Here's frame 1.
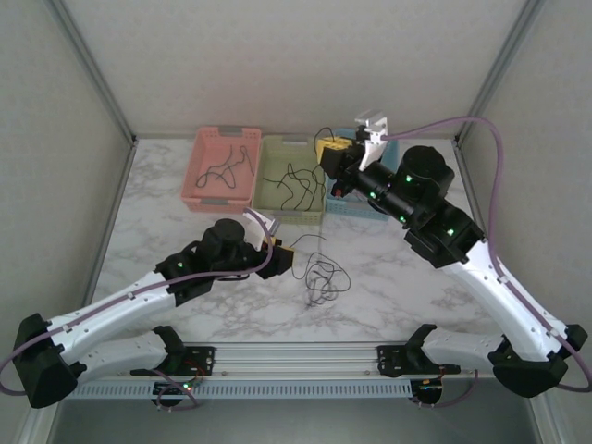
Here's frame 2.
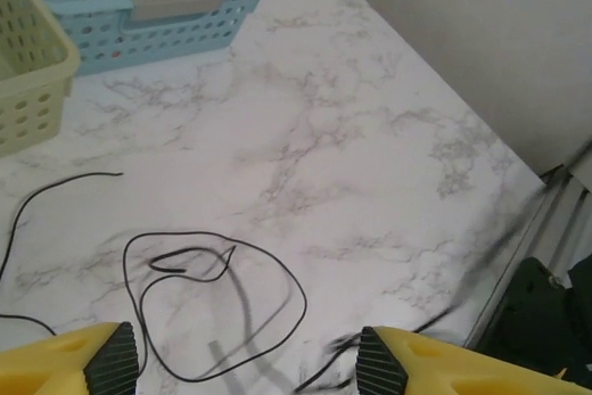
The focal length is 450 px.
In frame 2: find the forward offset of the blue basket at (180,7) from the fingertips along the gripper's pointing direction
29.4 centimeters

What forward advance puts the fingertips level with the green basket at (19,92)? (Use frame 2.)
17.2 centimeters

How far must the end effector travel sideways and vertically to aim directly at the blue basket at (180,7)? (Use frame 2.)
5.4 centimeters left and 4.4 centimeters up

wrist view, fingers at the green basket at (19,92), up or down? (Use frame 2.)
Up

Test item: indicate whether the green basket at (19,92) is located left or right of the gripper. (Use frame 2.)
Left

